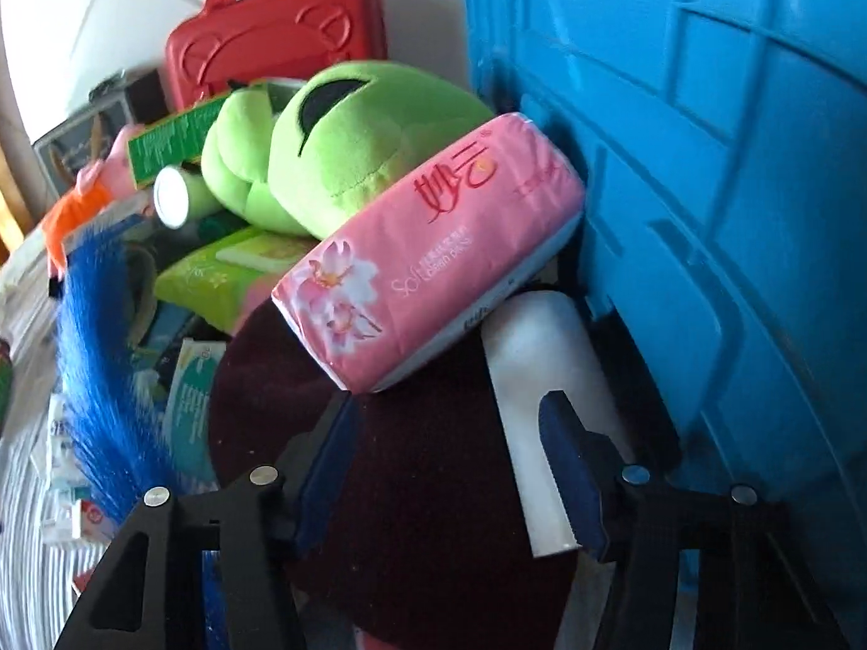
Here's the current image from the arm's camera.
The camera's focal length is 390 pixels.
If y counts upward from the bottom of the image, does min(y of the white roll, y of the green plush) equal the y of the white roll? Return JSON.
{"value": "yes"}
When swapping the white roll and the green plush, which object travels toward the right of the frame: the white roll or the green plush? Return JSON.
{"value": "the green plush"}
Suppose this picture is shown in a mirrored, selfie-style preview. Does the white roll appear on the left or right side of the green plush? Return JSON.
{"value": "left"}
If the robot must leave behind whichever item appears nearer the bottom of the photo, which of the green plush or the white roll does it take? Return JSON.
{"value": "the green plush"}
